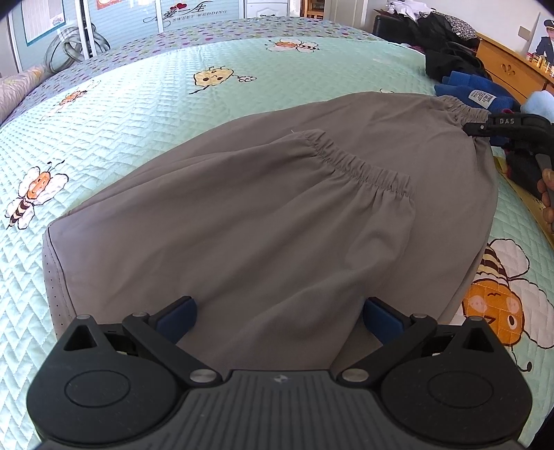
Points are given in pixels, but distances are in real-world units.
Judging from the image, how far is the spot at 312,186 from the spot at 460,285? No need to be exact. The vector from the spot at 312,186 to the spot at 460,285 has a length of 130 millimetres.
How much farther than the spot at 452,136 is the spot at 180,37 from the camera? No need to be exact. With the spot at 452,136 set to zero depth, the spot at 180,37 sits at 489 millimetres.
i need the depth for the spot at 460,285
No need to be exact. The spot at 460,285 appears at a camera distance of 149 millimetres.
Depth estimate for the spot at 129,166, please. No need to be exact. The camera sees the spot at 129,166 at a depth of 226 millimetres.
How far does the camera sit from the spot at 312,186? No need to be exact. In this image, the depth of the spot at 312,186 is roughly 181 millimetres.
